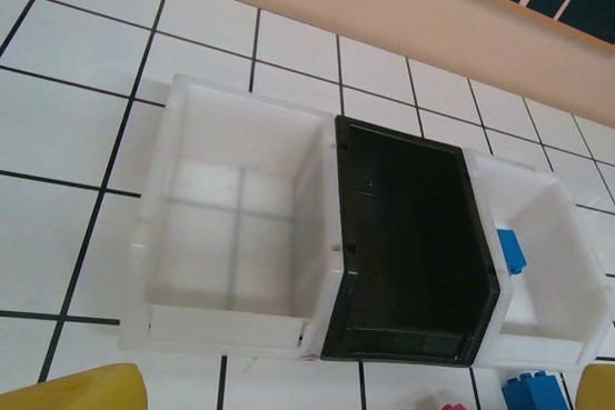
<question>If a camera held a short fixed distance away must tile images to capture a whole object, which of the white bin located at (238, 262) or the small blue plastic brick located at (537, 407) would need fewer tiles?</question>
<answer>the small blue plastic brick</answer>
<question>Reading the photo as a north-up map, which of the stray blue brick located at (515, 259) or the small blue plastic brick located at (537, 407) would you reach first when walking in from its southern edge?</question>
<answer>the small blue plastic brick</answer>
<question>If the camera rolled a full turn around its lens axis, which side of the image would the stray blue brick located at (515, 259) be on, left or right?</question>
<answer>right</answer>
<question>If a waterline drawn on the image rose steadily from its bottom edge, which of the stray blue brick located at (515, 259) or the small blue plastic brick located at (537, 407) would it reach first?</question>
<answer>the small blue plastic brick</answer>
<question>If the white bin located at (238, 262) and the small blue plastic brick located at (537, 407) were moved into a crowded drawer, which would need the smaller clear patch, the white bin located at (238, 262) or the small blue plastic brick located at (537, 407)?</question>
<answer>the small blue plastic brick</answer>
